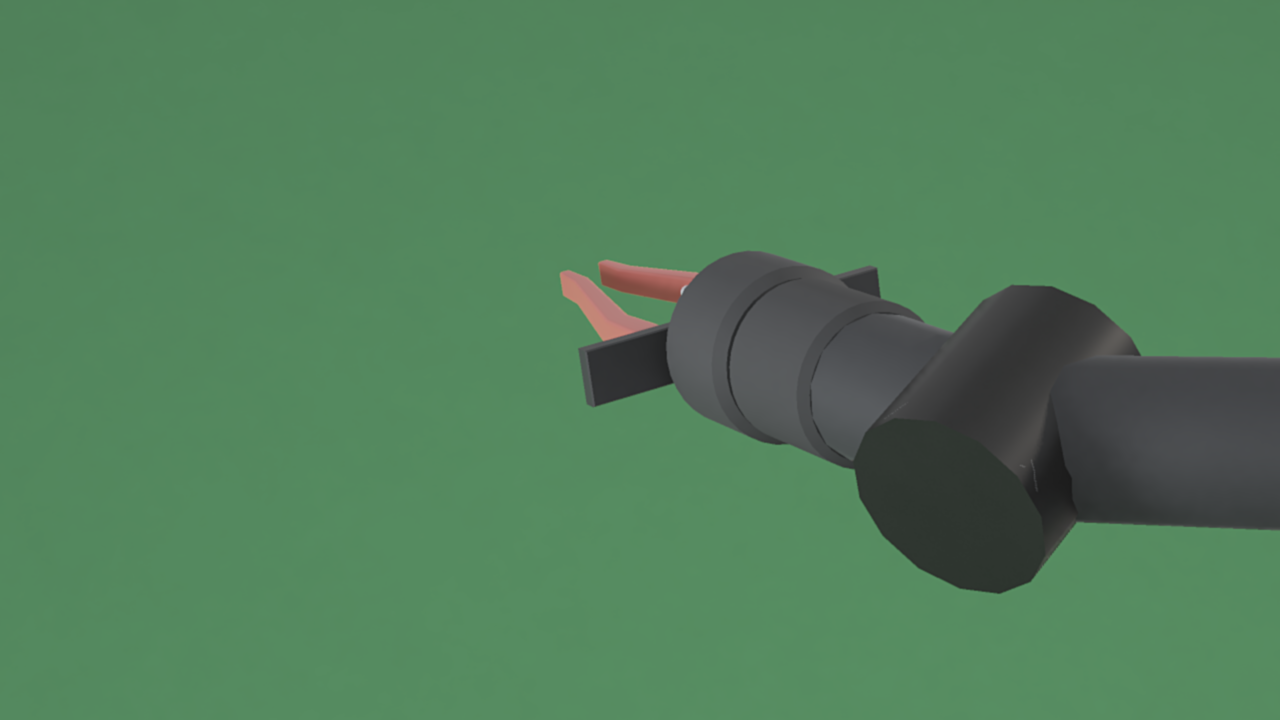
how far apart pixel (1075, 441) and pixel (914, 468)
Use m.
0.05 metres
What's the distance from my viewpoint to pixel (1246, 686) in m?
2.51 metres
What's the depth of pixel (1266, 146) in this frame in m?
3.11 metres
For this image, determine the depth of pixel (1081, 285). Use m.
2.93 metres
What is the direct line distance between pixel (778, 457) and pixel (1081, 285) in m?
0.45 metres
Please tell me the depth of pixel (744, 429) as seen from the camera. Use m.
0.85 metres
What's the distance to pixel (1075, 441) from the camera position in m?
0.72 metres
